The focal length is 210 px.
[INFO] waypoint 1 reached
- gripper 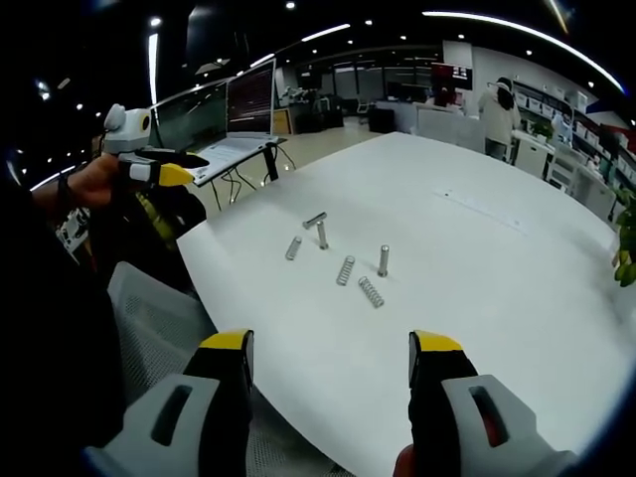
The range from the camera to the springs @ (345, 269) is 343 millimeters.
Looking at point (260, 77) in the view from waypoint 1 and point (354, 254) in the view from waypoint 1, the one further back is point (260, 77) in the view from waypoint 1.
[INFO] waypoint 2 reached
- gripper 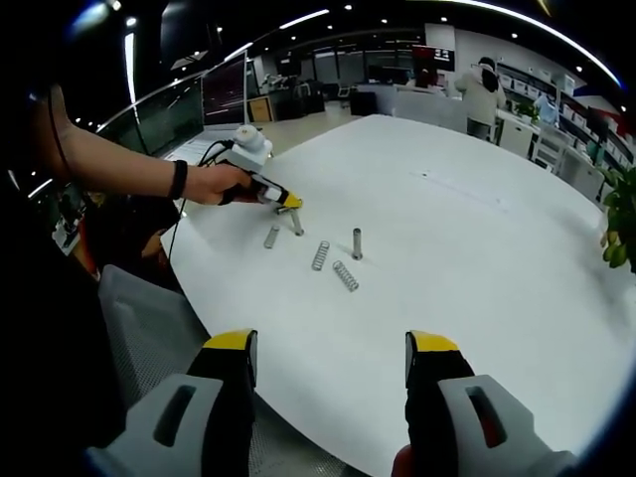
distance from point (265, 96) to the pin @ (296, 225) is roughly 5216 millimeters
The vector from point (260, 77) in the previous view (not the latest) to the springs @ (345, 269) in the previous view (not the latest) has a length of 575 millimeters.
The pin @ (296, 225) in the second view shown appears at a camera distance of 373 millimeters.
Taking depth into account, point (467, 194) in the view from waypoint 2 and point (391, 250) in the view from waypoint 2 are 288 millimeters apart.
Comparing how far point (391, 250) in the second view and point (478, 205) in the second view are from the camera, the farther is point (478, 205) in the second view.
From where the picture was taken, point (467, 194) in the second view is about 423 millimeters away.
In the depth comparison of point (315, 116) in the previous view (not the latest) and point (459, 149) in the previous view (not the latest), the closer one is point (459, 149) in the previous view (not the latest).
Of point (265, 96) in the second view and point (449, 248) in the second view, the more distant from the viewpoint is point (265, 96) in the second view.
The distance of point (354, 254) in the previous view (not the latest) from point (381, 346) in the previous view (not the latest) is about 171 millimeters.
